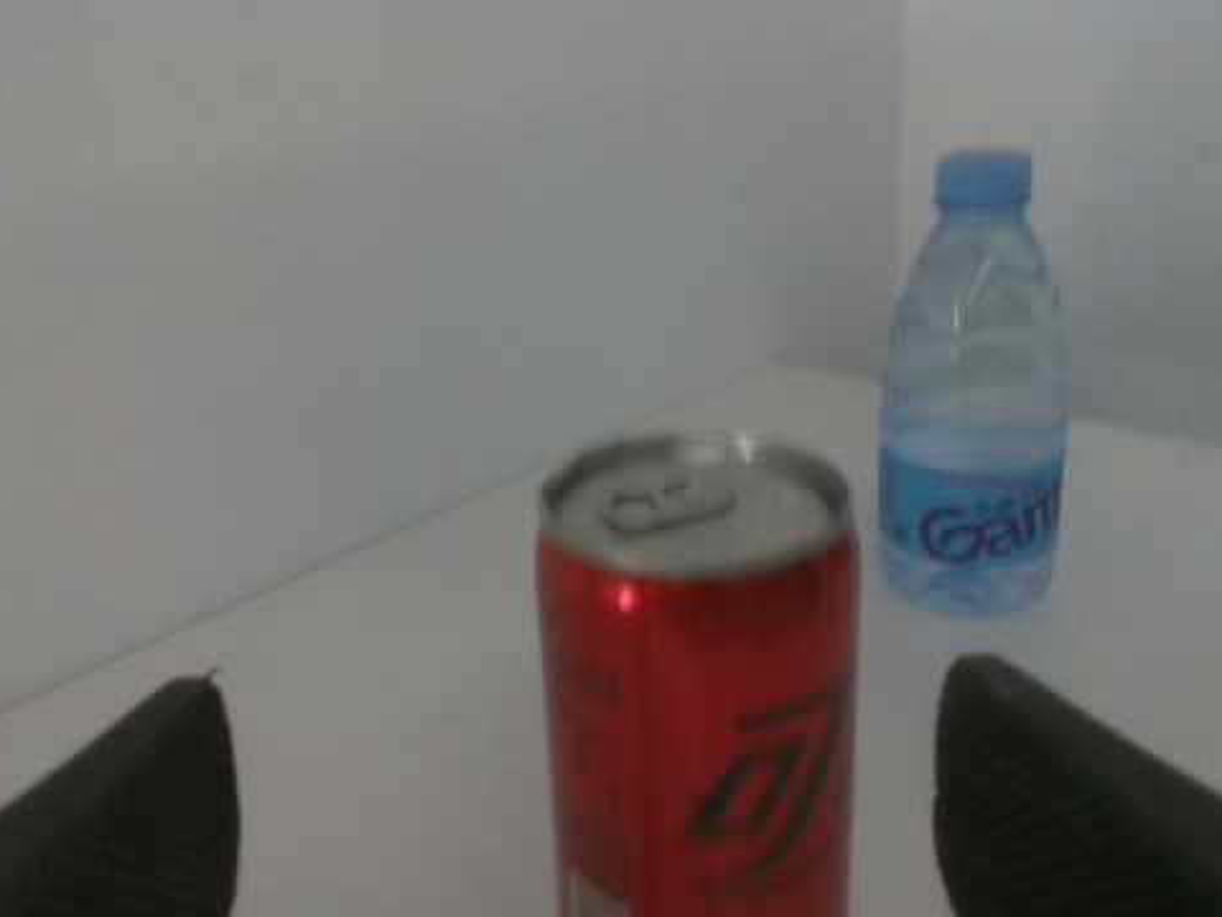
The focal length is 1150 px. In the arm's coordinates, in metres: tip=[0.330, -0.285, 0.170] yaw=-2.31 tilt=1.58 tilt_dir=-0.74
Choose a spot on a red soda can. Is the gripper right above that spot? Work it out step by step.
Red soda can: pixel (698, 681)
Where the gripper would land: below the image
Gap right in the image ≈ 0.022 m
Gap up in the image ≈ 0.085 m
Image right, in the arm's axes = (cos(yaw), sin(yaw)) = (cos(-2.31), sin(-2.31)) = (-0.674, -0.739)
Image up, in the arm's axes = (-sin(yaw), cos(yaw)) = (0.739, -0.674)
Move = gap right × image right + gap up × image up = 0.022 × (-0.674, -0.739) + 0.085 × (0.739, -0.674) = (0.048, -0.074) m
New position = tip + move = (0.330, -0.285) + (0.048, -0.074) = (0.378, -0.359) m
Length of the move = √(0.048² + (-0.074)²) = 0.088 m
Lined up (within 0.02 m)? 0.088 ≥ 0.02, so no
